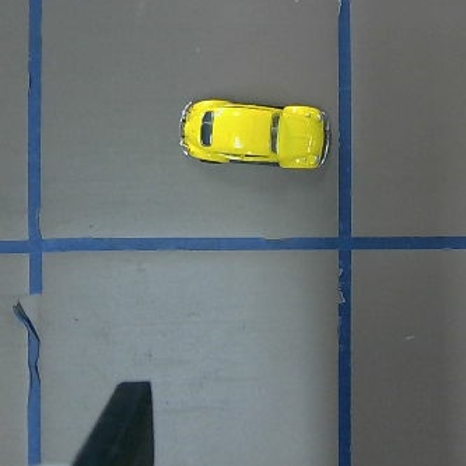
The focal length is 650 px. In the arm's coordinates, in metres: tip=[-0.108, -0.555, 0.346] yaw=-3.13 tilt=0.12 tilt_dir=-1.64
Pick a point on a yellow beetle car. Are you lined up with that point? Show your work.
Yellow beetle car: at (221, 130)
Going straight down, the gripper lands at: (307, 245)
Error right in the picture: about -0.063 m
Error up in the picture: about 0.090 m
Picture right, in the arm's axes = (cos(yaw), sin(yaw)) = (cos(-3.13), sin(-3.13)) = (-1.000, -0.012)
Picture up, in the arm's axes = (-sin(yaw), cos(yaw)) = (0.012, -1.000)
Move = error right * picture right + error up * picture up = -0.063 * (-1.000, -0.012) + 0.090 * (0.012, -1.000) = (0.064, -0.089) m
Target = tip + move = (-0.108, -0.555) + (0.064, -0.089) = (-0.044, -0.644) m
Distance to move = sqrt(0.064^2 + (-0.089)^2) = 0.110 m
Lined up (within 0.02 m)? 0.110 >= 0.02, so no
